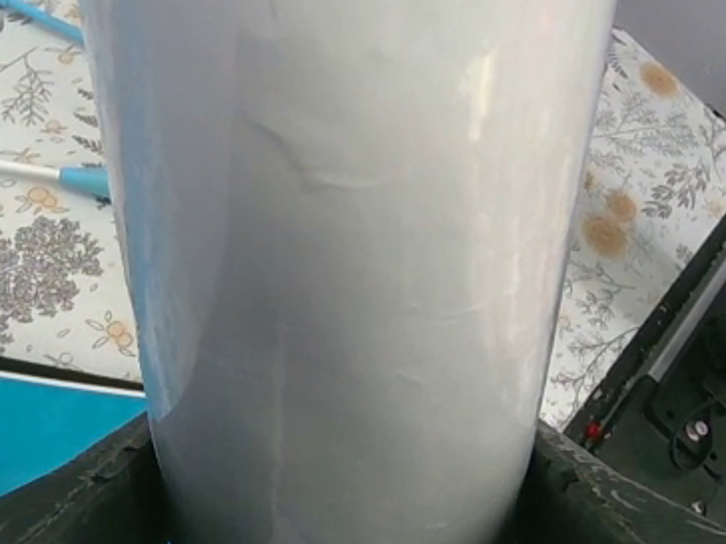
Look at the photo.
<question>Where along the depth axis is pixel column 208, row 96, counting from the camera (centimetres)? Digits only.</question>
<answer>7.5</answer>
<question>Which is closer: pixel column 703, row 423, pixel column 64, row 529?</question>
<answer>pixel column 64, row 529</answer>
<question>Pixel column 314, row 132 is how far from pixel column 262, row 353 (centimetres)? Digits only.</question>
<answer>2.7</answer>
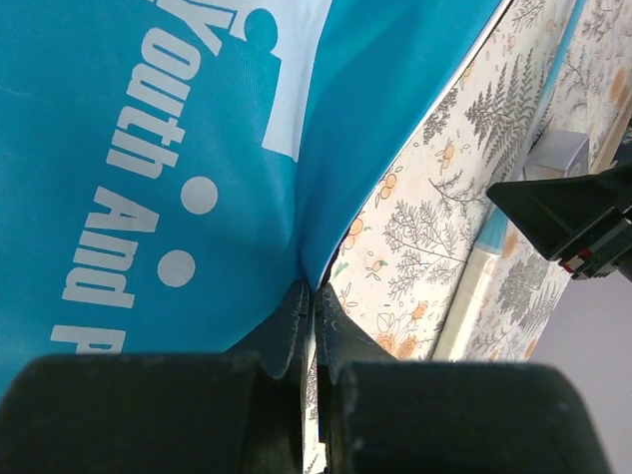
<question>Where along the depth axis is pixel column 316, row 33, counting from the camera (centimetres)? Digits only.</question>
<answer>13.4</answer>
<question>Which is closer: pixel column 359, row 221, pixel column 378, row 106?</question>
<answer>pixel column 378, row 106</answer>
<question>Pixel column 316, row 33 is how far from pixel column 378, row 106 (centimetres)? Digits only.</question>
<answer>3.4</answer>
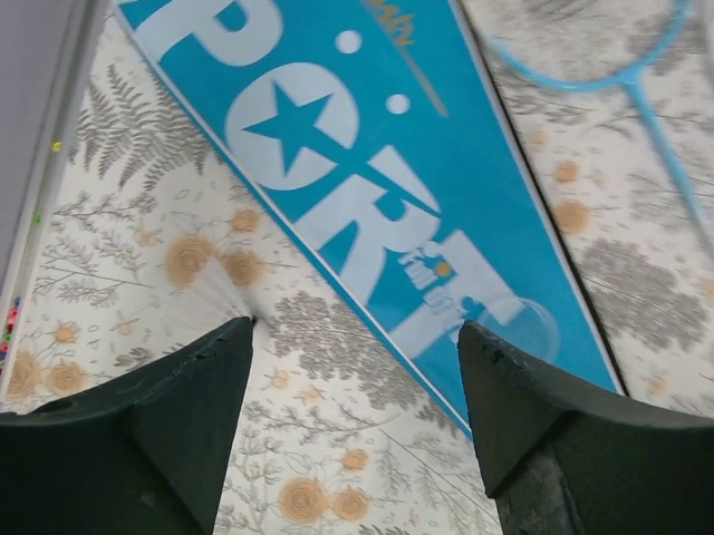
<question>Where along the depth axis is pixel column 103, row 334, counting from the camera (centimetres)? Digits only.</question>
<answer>35.4</answer>
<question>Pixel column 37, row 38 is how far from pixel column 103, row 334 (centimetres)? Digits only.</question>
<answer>24.2</answer>
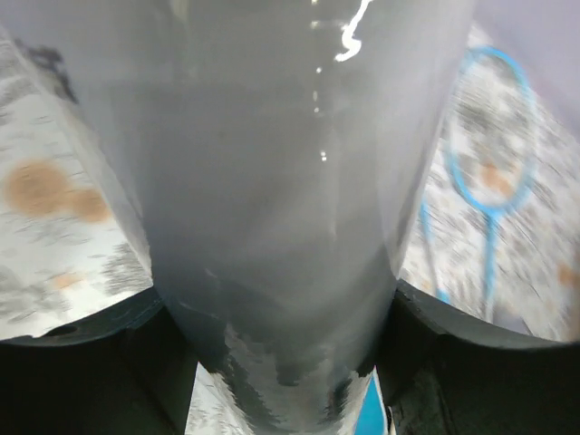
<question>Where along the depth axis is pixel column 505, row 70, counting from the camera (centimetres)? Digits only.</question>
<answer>53.9</answer>
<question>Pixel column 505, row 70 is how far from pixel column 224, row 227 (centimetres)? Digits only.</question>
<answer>63.2</answer>
